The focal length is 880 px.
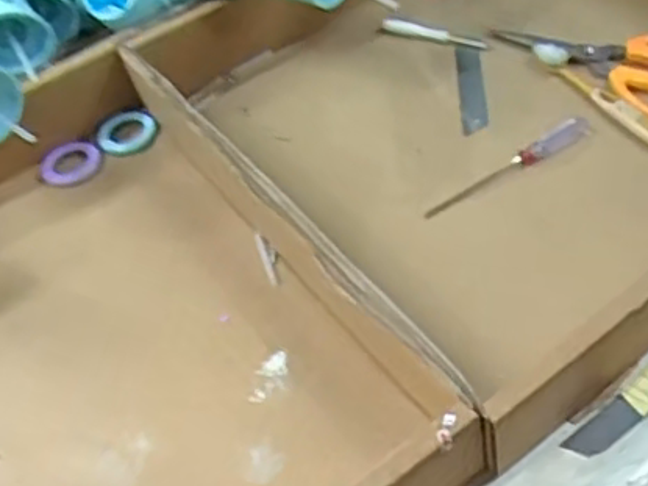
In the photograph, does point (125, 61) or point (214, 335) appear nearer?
point (214, 335)

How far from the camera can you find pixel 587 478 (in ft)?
1.35

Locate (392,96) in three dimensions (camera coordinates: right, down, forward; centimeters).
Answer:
(4.8, -10.1, 60.8)

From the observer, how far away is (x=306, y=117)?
611 mm

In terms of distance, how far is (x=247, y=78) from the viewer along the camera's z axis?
2.129 ft

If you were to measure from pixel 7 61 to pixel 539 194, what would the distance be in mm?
368

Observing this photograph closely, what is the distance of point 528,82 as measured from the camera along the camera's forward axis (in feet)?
1.92

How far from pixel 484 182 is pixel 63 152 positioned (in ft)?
0.92

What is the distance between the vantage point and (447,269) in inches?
19.61

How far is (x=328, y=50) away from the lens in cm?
67.1

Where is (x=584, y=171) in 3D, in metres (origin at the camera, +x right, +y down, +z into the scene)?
(0.162, -0.045, 0.528)

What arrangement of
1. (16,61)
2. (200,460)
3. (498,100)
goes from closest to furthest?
1. (200,460)
2. (498,100)
3. (16,61)

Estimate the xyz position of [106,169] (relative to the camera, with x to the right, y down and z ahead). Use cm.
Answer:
(-13.7, -4.8, 60.8)

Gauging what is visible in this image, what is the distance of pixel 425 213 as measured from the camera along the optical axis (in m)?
0.53

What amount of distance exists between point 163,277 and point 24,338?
0.08 meters

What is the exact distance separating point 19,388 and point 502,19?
1.326 ft

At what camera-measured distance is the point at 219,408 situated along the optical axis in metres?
0.47

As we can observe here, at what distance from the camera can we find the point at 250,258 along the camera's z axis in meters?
0.53

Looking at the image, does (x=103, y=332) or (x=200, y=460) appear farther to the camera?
(x=103, y=332)

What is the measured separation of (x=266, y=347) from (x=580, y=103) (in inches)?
10.00

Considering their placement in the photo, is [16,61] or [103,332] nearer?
[103,332]

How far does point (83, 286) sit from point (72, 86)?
5.96 inches

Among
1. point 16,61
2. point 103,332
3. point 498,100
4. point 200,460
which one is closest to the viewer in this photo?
point 200,460
